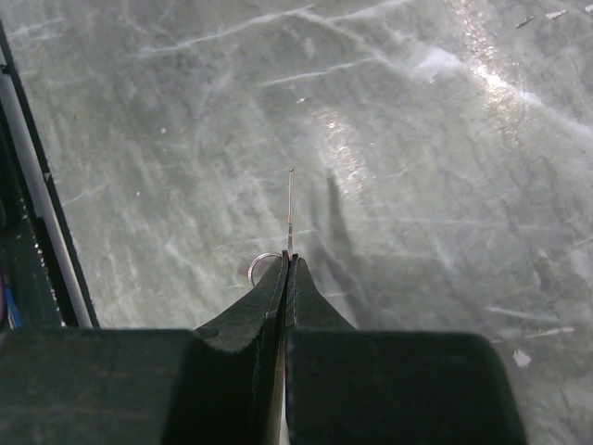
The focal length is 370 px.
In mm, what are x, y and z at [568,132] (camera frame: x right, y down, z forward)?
(93, -31, 126)

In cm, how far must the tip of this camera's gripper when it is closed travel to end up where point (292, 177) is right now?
4.8

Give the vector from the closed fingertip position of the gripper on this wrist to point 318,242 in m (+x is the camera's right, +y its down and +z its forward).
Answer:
(0.013, -0.008, 0.025)

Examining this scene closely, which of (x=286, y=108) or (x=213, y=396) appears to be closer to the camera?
(x=213, y=396)

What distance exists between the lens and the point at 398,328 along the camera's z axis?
0.162m

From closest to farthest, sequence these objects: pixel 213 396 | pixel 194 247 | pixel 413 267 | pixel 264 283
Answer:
pixel 213 396, pixel 264 283, pixel 413 267, pixel 194 247

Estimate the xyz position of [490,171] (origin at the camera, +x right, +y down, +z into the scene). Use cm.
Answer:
(7.2, -1.9, 13.8)

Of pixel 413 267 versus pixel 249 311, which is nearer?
pixel 249 311

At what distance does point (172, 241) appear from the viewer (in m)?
0.217

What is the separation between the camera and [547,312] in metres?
0.135

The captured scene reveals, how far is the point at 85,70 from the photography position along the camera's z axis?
0.234 m

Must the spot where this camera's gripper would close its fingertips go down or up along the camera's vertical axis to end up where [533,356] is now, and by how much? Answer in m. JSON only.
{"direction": "down", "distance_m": 0.034}

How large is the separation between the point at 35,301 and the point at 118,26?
22.3cm

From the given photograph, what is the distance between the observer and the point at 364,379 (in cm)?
3.1

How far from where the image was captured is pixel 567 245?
0.130 m

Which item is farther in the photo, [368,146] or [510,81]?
[368,146]

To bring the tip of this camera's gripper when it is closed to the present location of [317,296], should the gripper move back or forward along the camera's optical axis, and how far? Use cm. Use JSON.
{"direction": "back", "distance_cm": 4.9}

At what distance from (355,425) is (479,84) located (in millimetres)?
141

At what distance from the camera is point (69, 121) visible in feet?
0.815

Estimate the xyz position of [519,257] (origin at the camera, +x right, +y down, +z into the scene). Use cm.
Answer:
(8.2, 1.4, 13.7)

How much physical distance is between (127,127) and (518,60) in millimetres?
208

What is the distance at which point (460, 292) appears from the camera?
14.8cm

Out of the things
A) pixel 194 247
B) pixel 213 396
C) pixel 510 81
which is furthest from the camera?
pixel 194 247

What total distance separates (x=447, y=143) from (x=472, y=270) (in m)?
0.052

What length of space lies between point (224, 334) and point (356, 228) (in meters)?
0.102

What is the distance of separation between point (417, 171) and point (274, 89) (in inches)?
3.08

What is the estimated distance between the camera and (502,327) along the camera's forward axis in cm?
14.3
